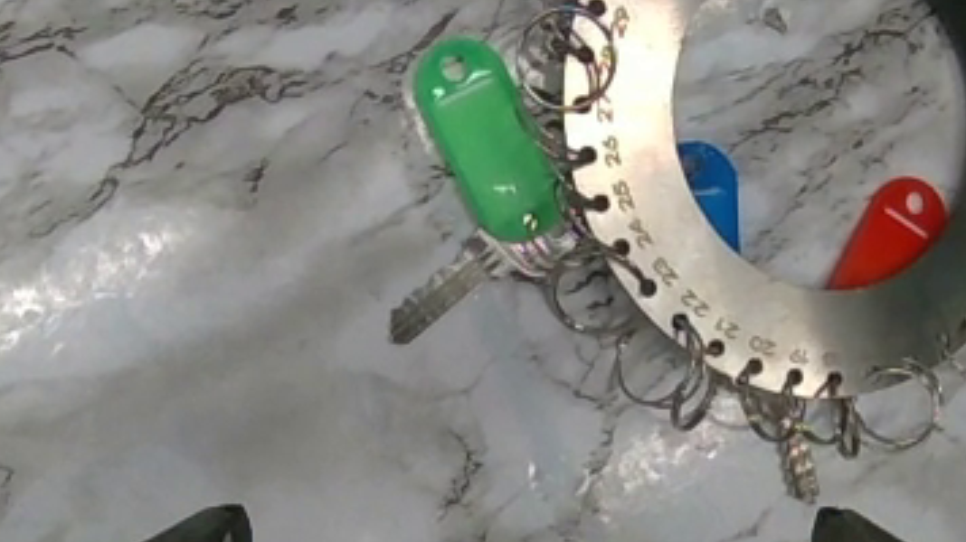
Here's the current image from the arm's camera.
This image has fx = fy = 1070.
Question: If the blue key near 712,177 stays put, which way does the red-headed key near 904,218 go to reach it, right or left?
Answer: Left.

Question: Is the red-headed key near 904,218 less than 4 centimeters wide? Reply YES or NO.
Answer: YES.

